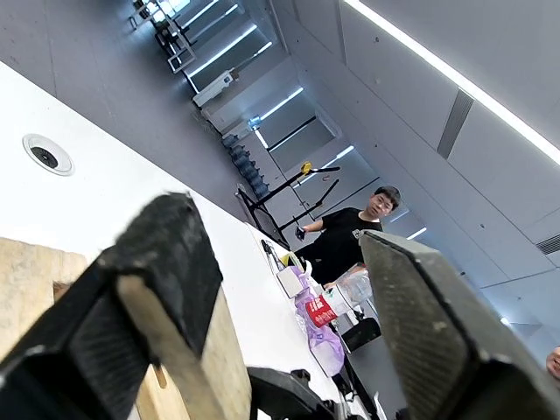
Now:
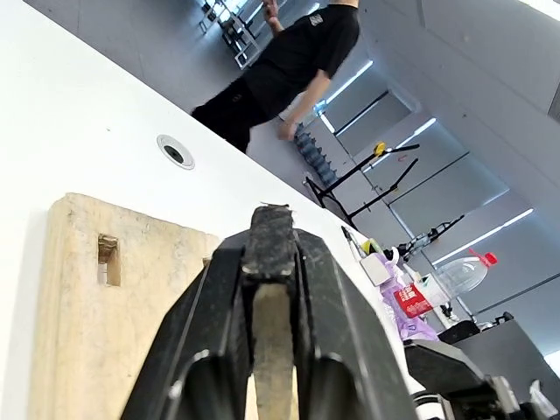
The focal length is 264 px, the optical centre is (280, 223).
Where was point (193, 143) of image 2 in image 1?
[77, 146]
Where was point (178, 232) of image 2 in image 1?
[20, 251]
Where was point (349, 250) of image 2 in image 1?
[267, 263]
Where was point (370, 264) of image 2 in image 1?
[286, 277]
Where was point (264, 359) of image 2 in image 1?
on the gripper
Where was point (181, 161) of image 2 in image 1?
[54, 165]
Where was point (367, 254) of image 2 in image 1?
[284, 267]
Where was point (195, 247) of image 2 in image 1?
[45, 269]
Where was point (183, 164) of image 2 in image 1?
[56, 170]
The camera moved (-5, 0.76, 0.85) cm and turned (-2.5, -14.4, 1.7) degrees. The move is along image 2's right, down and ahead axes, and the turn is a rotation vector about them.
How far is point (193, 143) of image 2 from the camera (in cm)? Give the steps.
Match in image 1: (77, 146)
Lens distortion: small
Without the rotation = (77, 146) rotated by (2.5, 14.4, -1.7) degrees = (163, 149)
Disparity in x = 163 - 193 = -30 px
Pixels from centre = 163 - 280 = -117 px
Depth = (focal length * move right - pixels from centre * move ahead) / disparity = (264 * (-5) - (-117) * 0.85) / (-30) = (-1320 - (-99.45)) / (-30) = -1220.55 / (-30) = 40.7 cm
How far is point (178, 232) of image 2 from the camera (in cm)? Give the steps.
Match in image 1: (20, 251)
Lens distortion: small
Without the rotation = (20, 251) rotated by (2.5, 14.4, -1.7) degrees = (128, 241)
Disparity in x = 128 - 178 = -50 px
Pixels from centre = 128 - 280 = -152 px
Depth = (focal length * move right - pixels from centre * move ahead) / disparity = (264 * (-5) - (-152) * 0.85) / (-50) = (-1320 - (-129.2)) / (-50) = -1190.8 / (-50) = 23.8 cm
